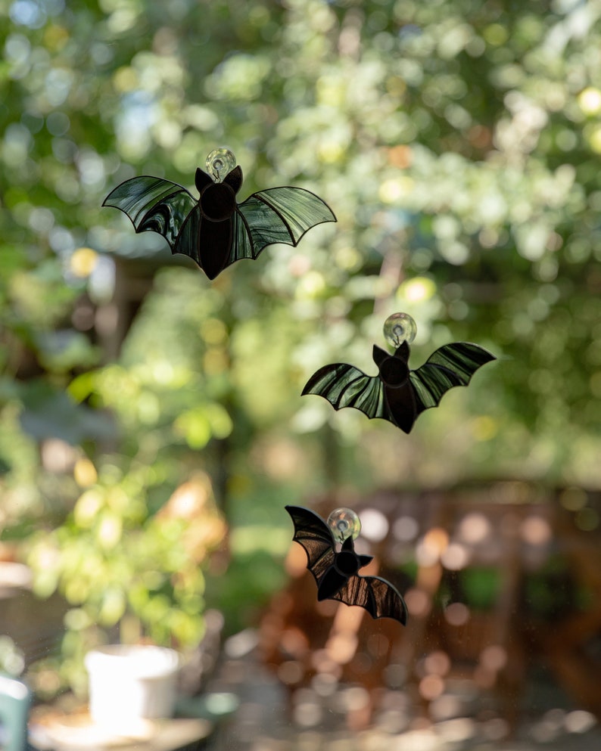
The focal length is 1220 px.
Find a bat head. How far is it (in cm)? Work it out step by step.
Position in the image: (218, 194)
Edge pixels: (210, 221), (235, 167)
Span in the image = √((235 - 210)² + (221 - 167)²) = 60 px
Real span ≈ 4.7 cm
Distance = focal length × real span / span in the image = 1220 × 4.7 / 60 = 95.6 cm
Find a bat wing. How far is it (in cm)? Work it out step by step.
Position in the image: (275, 219)
Edge pixels: (233, 237), (322, 200)
Span in the image = √((322 - 233)² + (237 - 200)²) = 96 px
Real span ≈ 7.7 cm
Distance = focal length × real span / span in the image = 1220 × 7.7 / 96 = 97.9 cm
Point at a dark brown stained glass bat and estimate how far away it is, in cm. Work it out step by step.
Position in the image: (218, 216)
Edge pixels: (104, 205), (334, 221)
Span in the image = √((334 - 104)² + (221 - 205)²) = 231 px
Real span ≈ 18.6 cm
Distance = focal length × real span / span in the image = 1220 × 18.6 / 231 = 98.2 cm
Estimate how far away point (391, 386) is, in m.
0.993
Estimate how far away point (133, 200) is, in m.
0.998
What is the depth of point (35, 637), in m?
1.421
